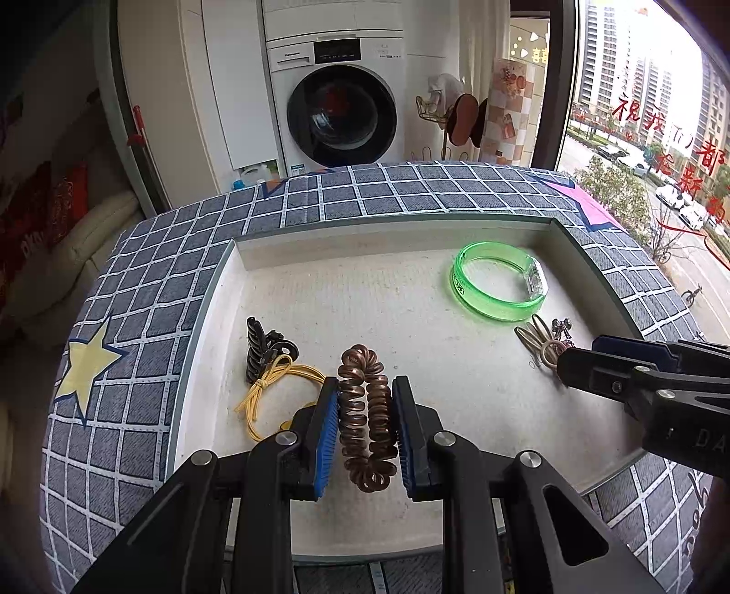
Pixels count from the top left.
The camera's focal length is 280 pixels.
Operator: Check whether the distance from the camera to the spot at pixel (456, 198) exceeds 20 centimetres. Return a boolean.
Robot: true
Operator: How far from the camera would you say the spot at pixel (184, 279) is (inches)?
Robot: 9.1 inches
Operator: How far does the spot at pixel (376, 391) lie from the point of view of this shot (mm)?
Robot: 115 millimetres
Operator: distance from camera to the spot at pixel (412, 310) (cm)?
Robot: 18.8 centimetres
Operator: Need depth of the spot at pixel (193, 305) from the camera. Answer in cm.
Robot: 20.7 centimetres
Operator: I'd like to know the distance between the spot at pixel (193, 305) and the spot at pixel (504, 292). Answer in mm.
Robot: 253 millimetres
